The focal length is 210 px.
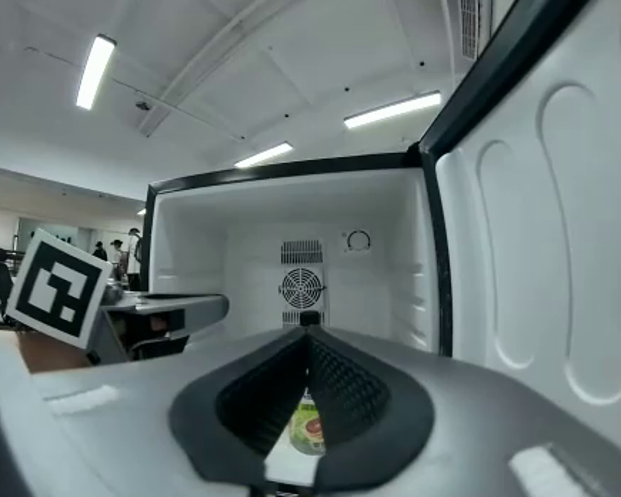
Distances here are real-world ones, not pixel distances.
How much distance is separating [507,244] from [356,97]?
3442mm

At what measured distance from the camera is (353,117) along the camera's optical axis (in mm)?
2387

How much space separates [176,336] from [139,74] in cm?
360.1

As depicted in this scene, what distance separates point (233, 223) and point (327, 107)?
3297 millimetres

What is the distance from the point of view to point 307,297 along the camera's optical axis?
1.430ft

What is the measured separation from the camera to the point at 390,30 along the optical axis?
5.189ft

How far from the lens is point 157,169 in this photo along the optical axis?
336.0cm

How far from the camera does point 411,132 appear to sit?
3291 millimetres

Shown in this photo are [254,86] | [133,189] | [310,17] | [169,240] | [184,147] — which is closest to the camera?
[169,240]

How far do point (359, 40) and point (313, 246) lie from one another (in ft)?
8.900

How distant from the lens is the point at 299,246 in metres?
0.456

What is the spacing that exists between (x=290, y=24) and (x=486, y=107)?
104.97 inches

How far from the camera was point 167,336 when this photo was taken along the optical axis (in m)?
0.163

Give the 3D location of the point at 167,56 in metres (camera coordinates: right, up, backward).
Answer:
(-1.760, 2.272, -1.705)

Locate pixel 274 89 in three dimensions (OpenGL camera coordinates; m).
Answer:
(-0.505, 2.221, -2.515)

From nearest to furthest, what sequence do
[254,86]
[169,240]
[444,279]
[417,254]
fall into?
[444,279] < [417,254] < [169,240] < [254,86]

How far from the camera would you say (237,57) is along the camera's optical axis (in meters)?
1.827

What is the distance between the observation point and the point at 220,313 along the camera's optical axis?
0.699 ft

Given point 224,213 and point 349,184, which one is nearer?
point 349,184

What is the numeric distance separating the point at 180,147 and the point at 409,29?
14.155 ft

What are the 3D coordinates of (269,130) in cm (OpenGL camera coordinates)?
(-74.8, 209.6, -346.2)

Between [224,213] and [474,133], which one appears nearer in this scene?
[474,133]

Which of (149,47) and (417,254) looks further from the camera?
(149,47)
